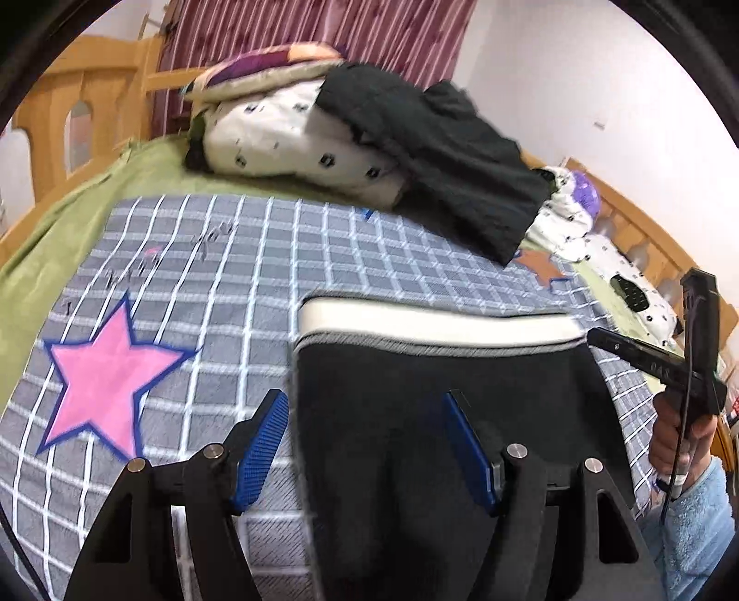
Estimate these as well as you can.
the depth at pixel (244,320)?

24.9 centimetres.

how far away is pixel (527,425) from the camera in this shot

19.3 centimetres.

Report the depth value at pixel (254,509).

14.1 centimetres.

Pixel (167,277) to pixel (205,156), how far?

35.4 centimetres.

